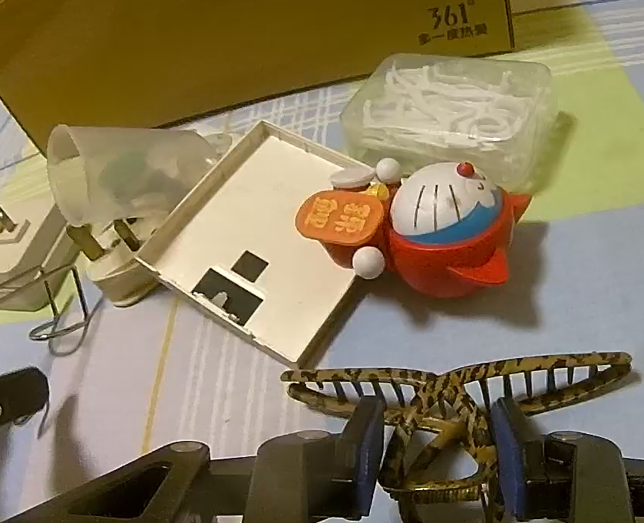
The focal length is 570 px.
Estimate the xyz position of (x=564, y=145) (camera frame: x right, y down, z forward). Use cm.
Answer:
(10.4, -5.2, 23.1)

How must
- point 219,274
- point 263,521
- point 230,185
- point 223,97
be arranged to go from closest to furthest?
point 263,521
point 219,274
point 230,185
point 223,97

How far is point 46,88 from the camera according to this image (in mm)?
337

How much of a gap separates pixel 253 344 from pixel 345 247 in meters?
0.058

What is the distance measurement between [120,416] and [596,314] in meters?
0.190

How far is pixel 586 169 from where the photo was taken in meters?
0.218

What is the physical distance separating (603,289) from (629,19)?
196 mm

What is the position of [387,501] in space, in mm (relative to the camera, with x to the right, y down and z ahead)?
(17, 69, 156)

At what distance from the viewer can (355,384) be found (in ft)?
0.532

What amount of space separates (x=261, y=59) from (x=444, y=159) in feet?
0.454

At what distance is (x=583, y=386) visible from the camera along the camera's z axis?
15.3 cm

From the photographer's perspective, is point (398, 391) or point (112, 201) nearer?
point (398, 391)

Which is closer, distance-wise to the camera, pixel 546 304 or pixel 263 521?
pixel 263 521

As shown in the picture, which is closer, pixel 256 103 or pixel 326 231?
pixel 326 231

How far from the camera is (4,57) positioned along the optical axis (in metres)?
0.317

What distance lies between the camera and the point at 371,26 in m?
0.285

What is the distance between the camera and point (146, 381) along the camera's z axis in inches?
9.09

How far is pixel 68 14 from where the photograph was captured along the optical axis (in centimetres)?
29.0

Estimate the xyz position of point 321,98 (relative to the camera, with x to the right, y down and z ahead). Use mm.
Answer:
(-2, -92, 318)

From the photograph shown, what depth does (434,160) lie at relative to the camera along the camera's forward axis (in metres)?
0.231

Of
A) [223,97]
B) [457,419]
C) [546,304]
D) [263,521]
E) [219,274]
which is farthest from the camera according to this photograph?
[223,97]

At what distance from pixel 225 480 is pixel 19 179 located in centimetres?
39.8

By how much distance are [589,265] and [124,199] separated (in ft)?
0.620
